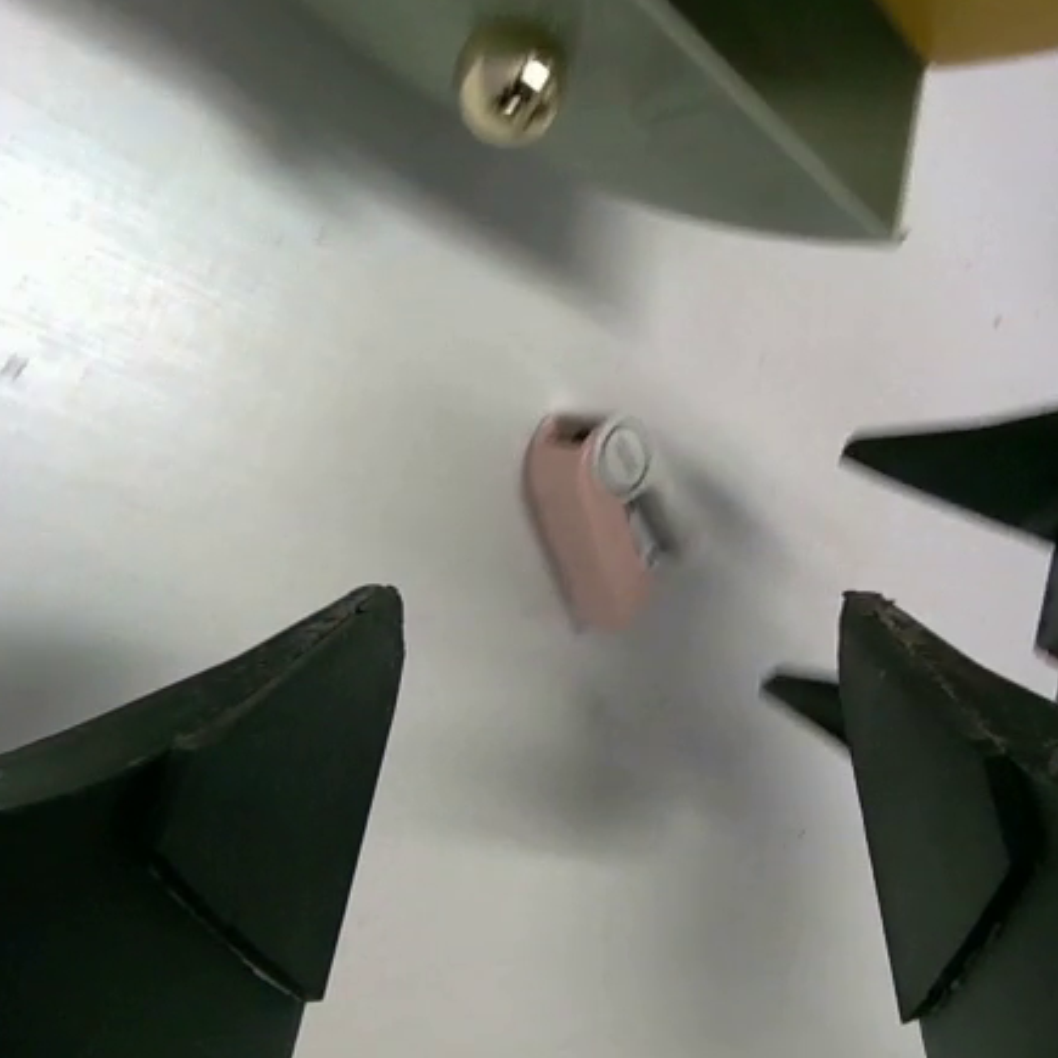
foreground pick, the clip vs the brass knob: brass knob
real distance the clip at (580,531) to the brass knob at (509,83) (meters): 0.131
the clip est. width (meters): 0.035
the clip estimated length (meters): 0.066
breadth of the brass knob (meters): 0.020
